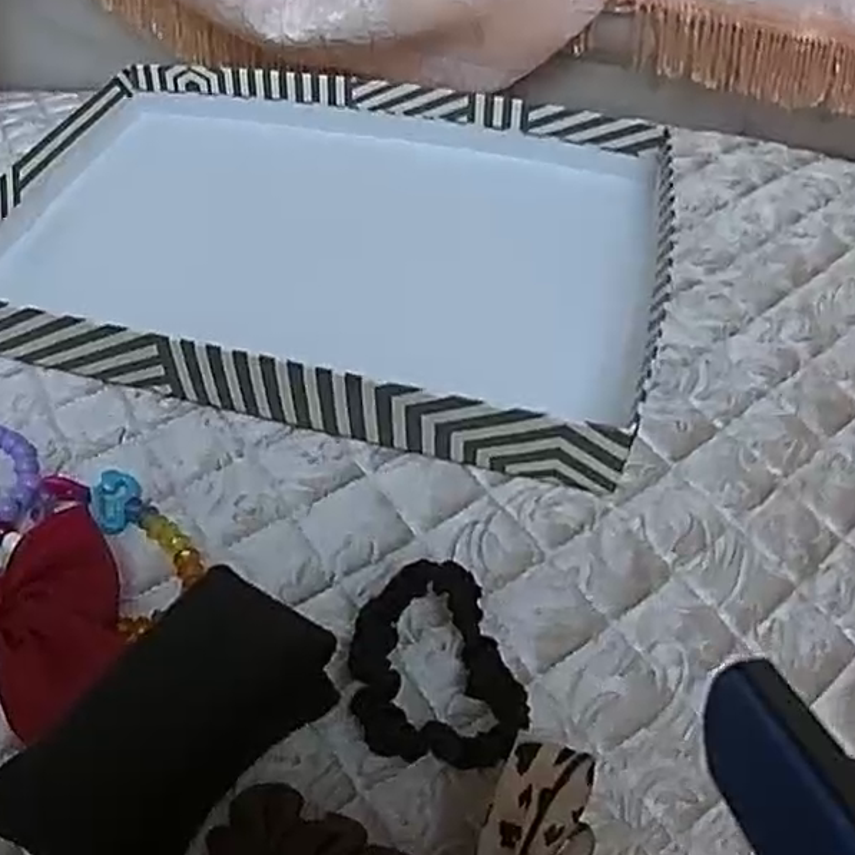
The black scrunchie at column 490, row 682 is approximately 5cm in width.
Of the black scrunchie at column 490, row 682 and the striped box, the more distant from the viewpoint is the striped box.
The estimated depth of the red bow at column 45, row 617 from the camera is 27cm.
